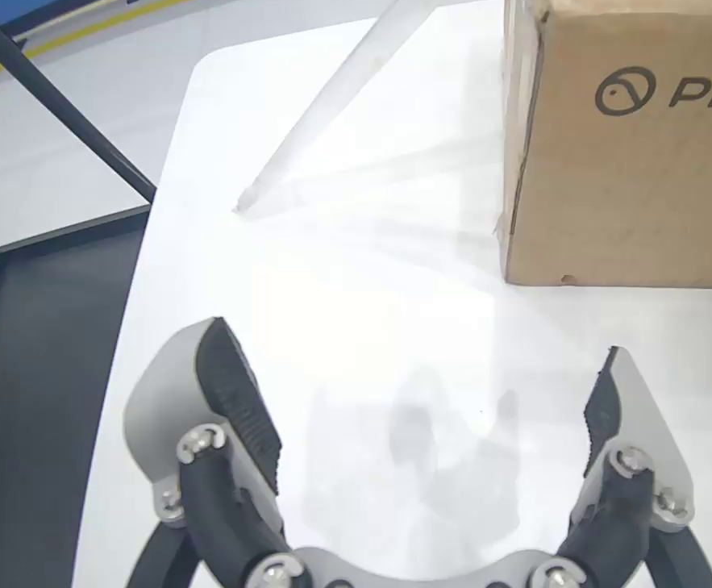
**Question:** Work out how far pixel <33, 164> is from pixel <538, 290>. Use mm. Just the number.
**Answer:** 1909

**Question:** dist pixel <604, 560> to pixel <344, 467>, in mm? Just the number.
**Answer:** 182

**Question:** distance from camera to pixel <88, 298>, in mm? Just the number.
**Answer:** 631

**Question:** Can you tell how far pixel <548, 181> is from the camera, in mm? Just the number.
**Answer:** 159

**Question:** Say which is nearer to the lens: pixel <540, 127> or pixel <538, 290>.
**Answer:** pixel <540, 127>

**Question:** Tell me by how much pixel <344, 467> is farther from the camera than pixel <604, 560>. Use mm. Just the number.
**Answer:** 166

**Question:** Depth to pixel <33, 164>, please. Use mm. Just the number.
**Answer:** 1557

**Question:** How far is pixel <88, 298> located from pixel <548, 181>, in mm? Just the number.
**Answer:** 680

